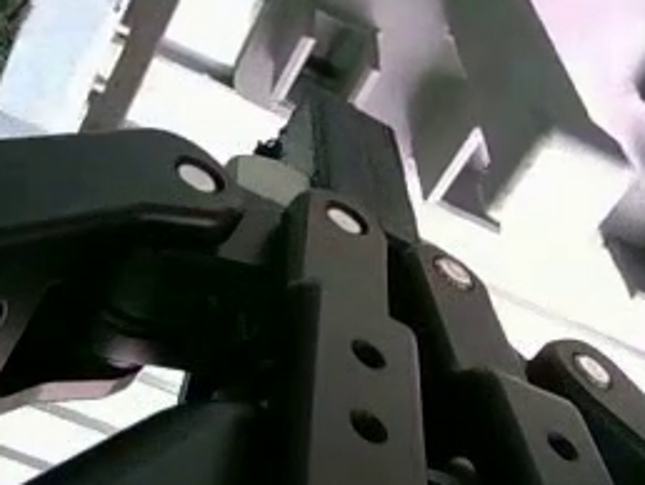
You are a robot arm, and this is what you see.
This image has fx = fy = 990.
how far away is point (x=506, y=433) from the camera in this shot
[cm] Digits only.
9.8
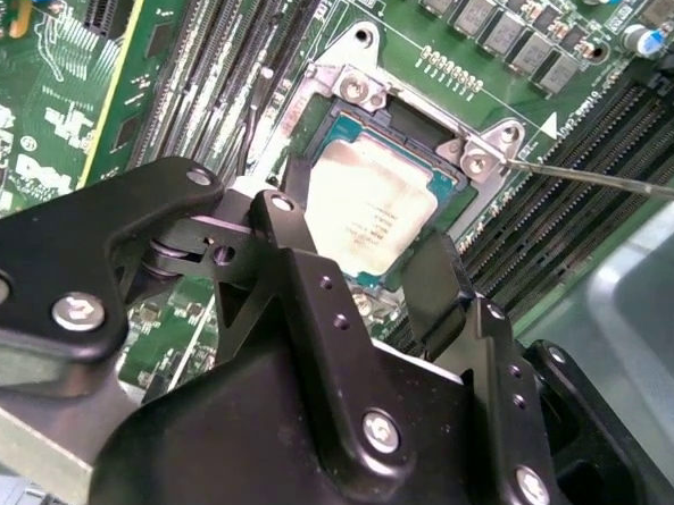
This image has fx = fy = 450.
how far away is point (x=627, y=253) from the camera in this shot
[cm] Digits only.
16.7
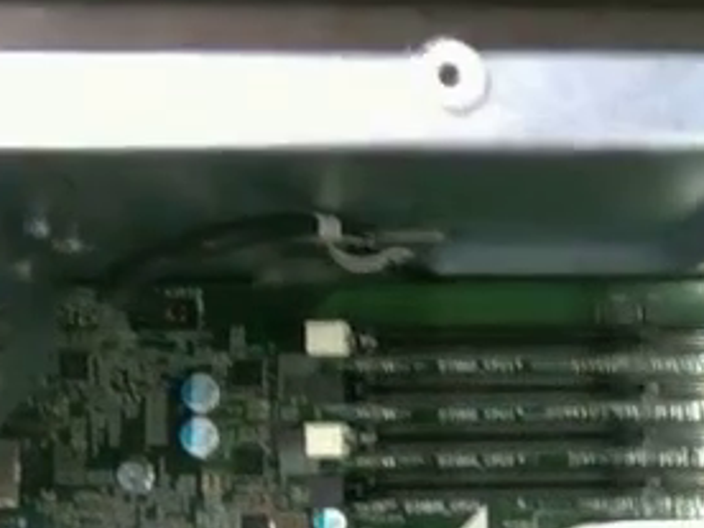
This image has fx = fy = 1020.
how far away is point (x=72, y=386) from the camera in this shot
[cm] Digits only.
21.7
